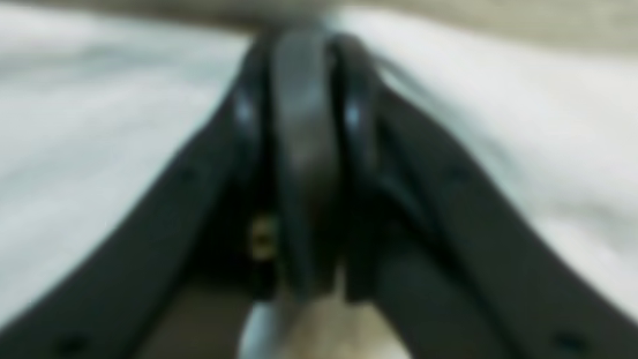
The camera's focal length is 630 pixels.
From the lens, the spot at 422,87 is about 116 millimetres away.
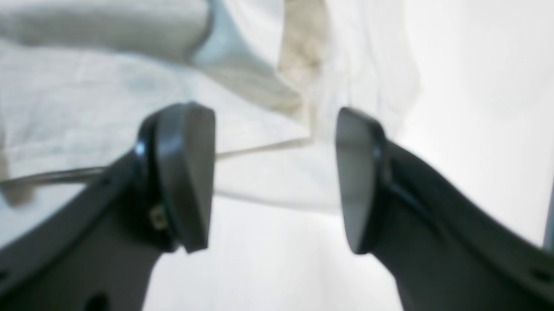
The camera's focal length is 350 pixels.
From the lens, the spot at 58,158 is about 174 millimetres away.
